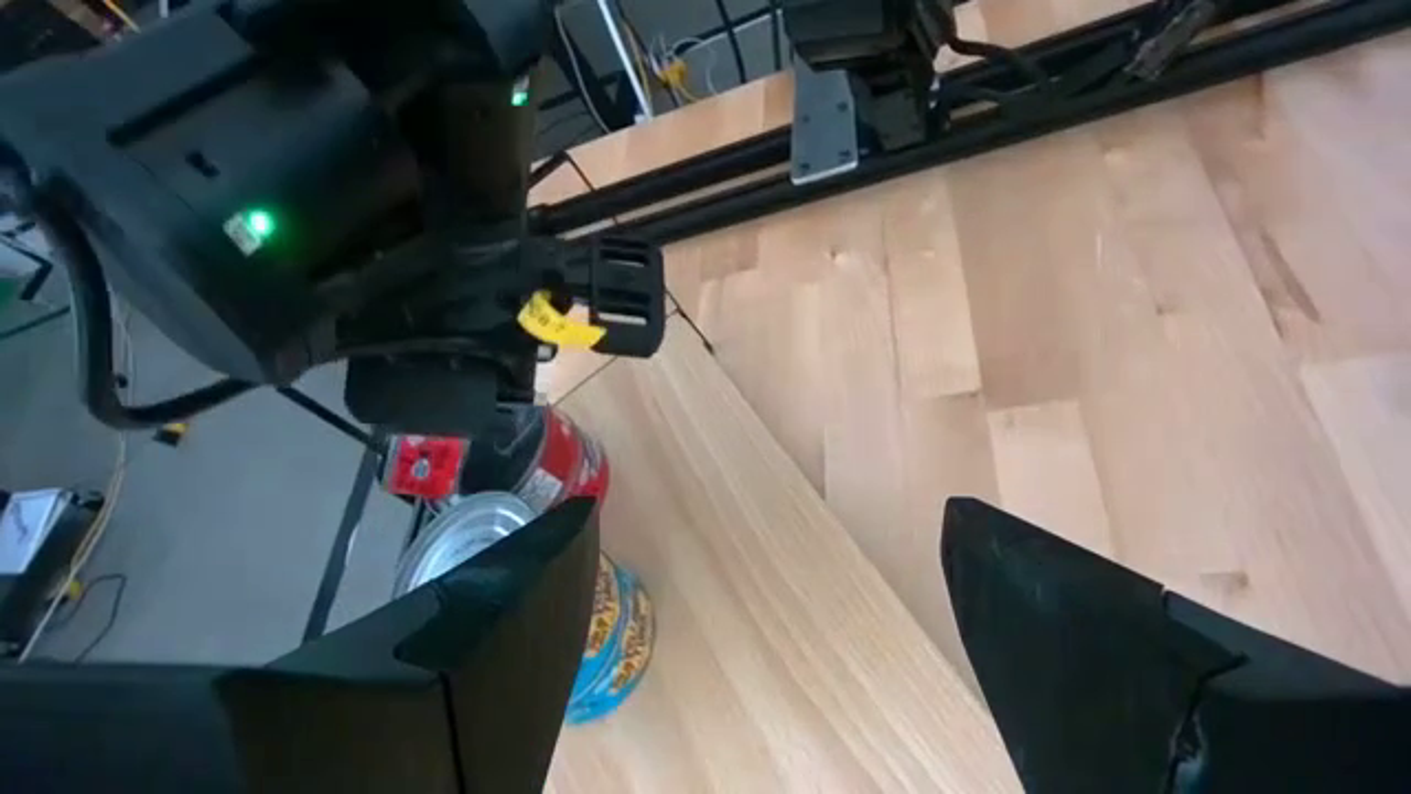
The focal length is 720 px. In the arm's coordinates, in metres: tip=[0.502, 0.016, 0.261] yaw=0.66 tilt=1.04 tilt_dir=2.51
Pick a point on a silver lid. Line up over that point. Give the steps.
Silver lid: at (488, 514)
Where the gripper would land: (987, 762)
Offset right in the picture ≈ -0.178 m
Offset up in the picture ≈ 0.099 m
Picture right, in the arm's axes = (cos(yaw), sin(yaw)) = (cos(0.66), sin(0.66)) = (0.790, 0.613)
Picture up, in the arm's axes = (-sin(yaw), cos(yaw)) = (-0.613, 0.790)
Move = offset right × picture right + offset up × picture up = -0.178 × (0.790, 0.613) + 0.099 × (-0.613, 0.790) = (-0.201, -0.031) m
Goal = tip + move = (0.502, 0.016) + (-0.201, -0.031) = (0.301, -0.015) m
Length of the move = √((-0.201)² + (-0.031)²) = 0.203 m
Lined up before moving (within 0.02 m)? 0.203 ≥ 0.02, so no
